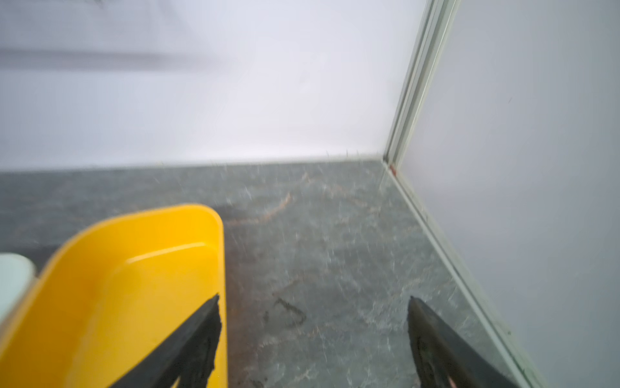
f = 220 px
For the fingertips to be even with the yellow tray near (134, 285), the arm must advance 5.0 in.
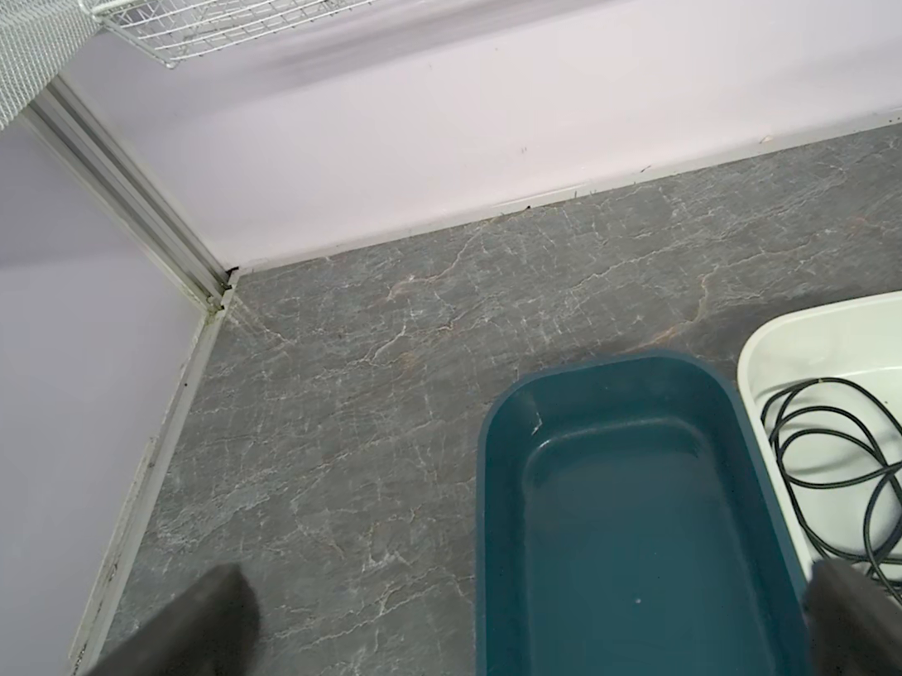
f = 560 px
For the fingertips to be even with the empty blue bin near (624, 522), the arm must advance 7.9 in.
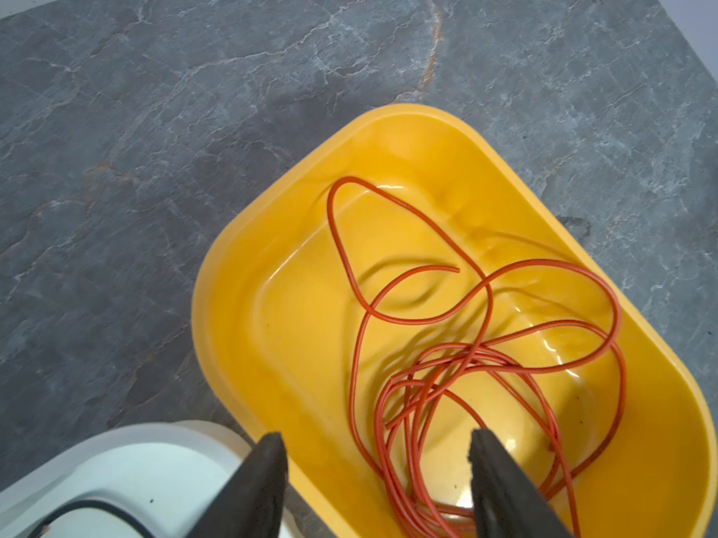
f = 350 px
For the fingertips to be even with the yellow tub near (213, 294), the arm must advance 2.3 in.
